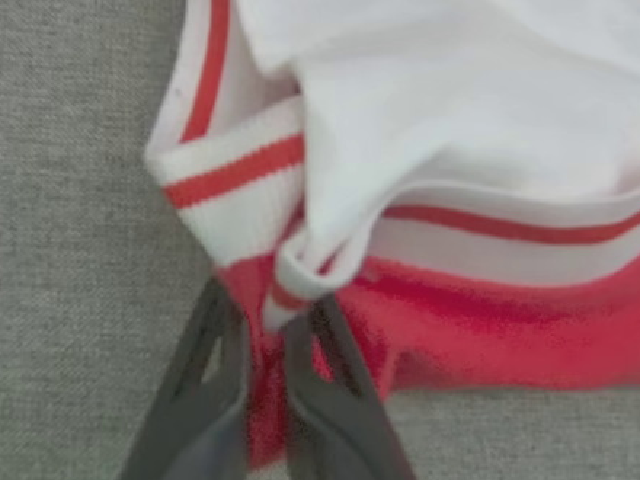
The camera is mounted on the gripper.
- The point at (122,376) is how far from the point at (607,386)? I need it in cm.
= 10.4
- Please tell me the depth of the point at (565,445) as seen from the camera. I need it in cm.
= 15.9
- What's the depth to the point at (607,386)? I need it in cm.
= 16.1
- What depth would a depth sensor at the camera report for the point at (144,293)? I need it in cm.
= 13.9
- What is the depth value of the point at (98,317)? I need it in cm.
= 13.6
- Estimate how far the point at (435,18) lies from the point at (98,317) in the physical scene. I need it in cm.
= 8.5
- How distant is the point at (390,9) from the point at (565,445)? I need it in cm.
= 9.9
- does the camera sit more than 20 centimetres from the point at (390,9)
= No.
